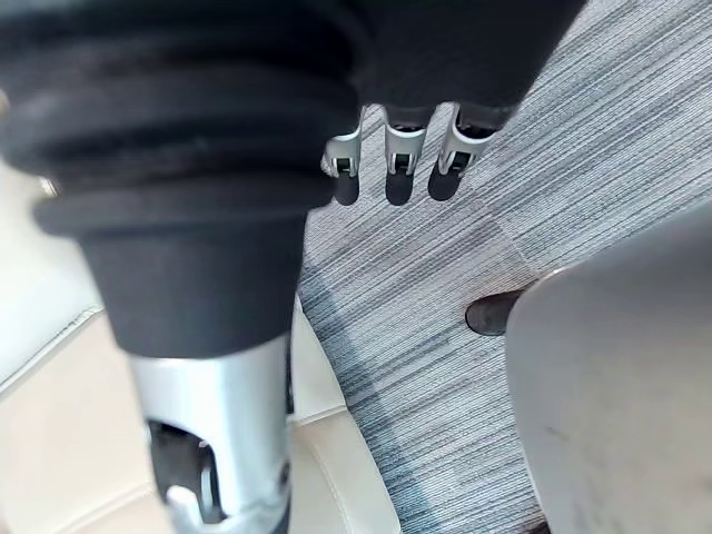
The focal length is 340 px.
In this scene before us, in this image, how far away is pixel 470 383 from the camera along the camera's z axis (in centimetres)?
56.0

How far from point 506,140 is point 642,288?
0.576 meters

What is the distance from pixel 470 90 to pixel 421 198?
59.2 cm

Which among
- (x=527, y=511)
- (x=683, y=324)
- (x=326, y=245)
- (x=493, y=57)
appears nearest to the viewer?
(x=493, y=57)

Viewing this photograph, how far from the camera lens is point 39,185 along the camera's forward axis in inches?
12.73

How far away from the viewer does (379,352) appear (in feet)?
2.076

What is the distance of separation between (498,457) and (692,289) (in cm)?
52.3

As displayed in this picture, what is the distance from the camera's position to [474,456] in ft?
1.776

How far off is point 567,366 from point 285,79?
14.0cm

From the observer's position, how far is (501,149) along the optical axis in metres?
0.603

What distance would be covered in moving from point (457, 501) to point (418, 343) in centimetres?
25.7

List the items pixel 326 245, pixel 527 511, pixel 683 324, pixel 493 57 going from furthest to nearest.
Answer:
pixel 326 245, pixel 527 511, pixel 683 324, pixel 493 57

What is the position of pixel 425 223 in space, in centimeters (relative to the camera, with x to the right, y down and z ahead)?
(15.0, -10.7, 63.8)

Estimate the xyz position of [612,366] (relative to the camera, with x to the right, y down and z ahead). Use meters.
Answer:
(0.092, 0.030, 0.115)

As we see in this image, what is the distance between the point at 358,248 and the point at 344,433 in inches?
14.03

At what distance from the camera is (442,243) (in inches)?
24.32

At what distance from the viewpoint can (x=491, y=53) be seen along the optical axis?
0.069 meters

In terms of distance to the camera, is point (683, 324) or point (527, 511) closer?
point (683, 324)

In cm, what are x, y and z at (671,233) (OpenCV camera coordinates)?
(12.0, -1.7, 12.2)

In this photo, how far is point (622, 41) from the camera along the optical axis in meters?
0.551

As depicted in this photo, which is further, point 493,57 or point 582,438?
point 582,438

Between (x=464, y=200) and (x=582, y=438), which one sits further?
(x=464, y=200)

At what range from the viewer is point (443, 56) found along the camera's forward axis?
0.224 ft
